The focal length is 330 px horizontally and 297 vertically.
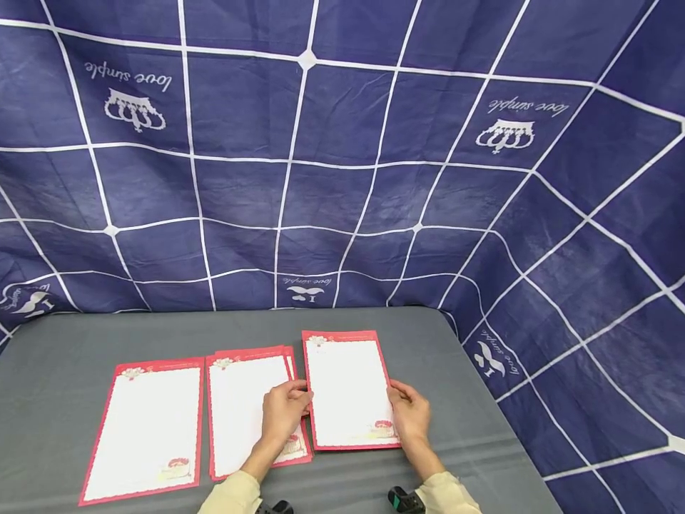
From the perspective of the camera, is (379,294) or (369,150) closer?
(369,150)

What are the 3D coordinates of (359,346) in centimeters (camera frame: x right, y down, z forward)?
(3.6, 21.6, 72.2)

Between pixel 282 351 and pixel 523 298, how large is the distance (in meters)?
0.499

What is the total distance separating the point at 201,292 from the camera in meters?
0.708

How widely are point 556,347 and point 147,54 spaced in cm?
77.1

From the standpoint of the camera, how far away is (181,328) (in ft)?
2.380

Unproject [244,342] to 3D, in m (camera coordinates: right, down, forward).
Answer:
(-0.224, 0.217, 0.727)

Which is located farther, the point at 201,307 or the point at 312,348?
the point at 201,307

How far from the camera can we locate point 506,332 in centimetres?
70.1

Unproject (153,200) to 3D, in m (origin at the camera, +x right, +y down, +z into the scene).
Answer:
(-0.330, -0.109, 0.542)

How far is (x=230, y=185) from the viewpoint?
0.537 metres

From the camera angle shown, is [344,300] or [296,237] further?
[344,300]

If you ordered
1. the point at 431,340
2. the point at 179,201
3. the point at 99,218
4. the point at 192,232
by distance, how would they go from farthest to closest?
1. the point at 431,340
2. the point at 192,232
3. the point at 179,201
4. the point at 99,218

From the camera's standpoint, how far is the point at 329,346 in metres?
0.697

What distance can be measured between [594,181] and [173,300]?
80.2 centimetres

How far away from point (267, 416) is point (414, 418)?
247 millimetres

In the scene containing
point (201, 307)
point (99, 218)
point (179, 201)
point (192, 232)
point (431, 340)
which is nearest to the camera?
point (99, 218)

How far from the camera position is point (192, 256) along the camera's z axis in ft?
2.099

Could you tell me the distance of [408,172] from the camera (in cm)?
62.6

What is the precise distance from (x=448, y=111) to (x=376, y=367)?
0.549 metres

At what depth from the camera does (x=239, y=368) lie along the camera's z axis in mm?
667

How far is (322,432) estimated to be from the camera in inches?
22.09

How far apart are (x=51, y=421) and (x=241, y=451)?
0.329 metres
